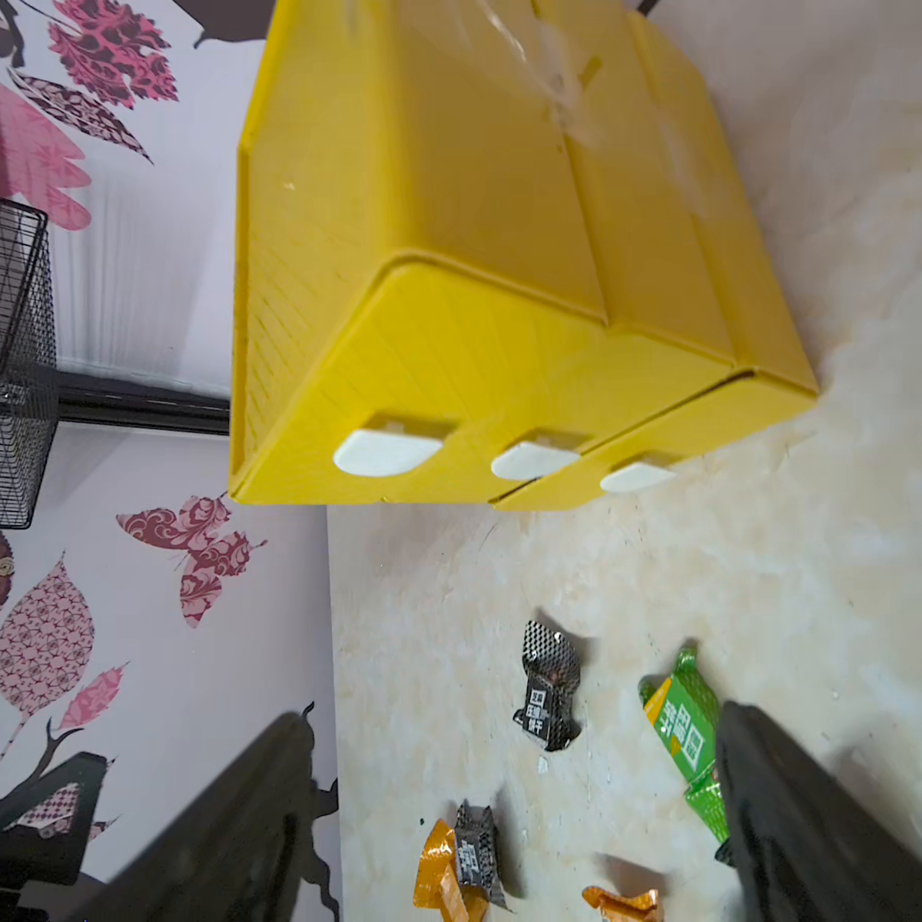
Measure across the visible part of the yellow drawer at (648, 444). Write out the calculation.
Actual size: about 18.5 cm
Edge pixels: (497, 508), (792, 385)
Size in the image = sqrt((792 - 497)^2 + (508 - 385)^2) = 320 px
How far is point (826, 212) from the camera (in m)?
0.257
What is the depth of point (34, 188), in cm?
47.1
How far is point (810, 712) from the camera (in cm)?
24.5
